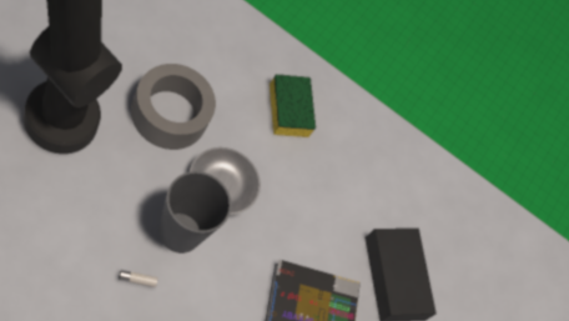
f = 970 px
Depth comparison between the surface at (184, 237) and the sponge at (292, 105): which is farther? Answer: Looks like the sponge at (292, 105).
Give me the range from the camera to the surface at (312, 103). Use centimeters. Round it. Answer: Maybe 145 cm.
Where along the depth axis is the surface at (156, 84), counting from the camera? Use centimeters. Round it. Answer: Approximately 138 cm.
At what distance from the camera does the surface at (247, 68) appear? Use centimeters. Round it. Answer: The surface at (247, 68) sits about 148 cm away.
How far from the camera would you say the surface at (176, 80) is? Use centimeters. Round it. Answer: It's about 139 cm away.
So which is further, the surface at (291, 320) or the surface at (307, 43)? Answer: The surface at (307, 43) is farther.
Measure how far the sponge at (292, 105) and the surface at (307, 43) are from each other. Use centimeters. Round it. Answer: Looks like 106 cm.
